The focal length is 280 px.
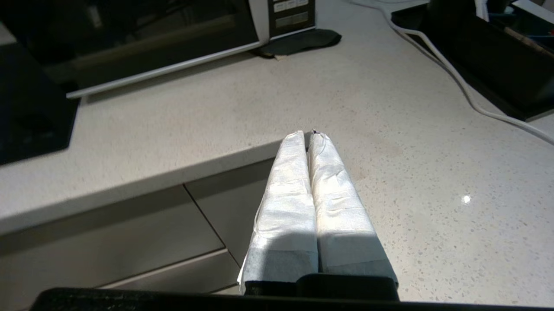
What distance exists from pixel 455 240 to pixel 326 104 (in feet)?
0.88

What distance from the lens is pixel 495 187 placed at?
353mm

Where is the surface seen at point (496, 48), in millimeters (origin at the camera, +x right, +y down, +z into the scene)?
(334, -162, 416)

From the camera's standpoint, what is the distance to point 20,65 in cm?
61.6

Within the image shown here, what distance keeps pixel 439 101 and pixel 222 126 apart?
35.9 cm

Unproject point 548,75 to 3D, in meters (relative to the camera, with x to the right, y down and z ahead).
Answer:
(0.358, -0.104, 0.361)

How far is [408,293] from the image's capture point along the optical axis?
0.28 meters

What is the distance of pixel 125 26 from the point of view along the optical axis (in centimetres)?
44.3

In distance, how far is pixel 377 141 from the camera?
413mm

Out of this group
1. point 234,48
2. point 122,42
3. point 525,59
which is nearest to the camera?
point 525,59

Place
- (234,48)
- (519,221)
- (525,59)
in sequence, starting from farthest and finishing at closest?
(234,48) > (525,59) > (519,221)

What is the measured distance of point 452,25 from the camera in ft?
1.64

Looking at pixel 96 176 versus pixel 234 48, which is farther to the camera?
pixel 234 48

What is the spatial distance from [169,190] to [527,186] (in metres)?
0.50

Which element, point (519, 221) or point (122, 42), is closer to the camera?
point (519, 221)

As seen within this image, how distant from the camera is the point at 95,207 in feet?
1.33

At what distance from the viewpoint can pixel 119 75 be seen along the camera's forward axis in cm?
49.4

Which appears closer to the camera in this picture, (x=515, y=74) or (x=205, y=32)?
(x=515, y=74)

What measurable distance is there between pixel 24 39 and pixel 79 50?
0.217 feet

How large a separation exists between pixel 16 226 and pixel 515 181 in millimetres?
679

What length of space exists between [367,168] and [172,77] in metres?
0.41

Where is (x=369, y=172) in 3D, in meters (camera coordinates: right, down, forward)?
(0.128, 0.024, 0.380)

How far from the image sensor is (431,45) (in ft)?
1.66
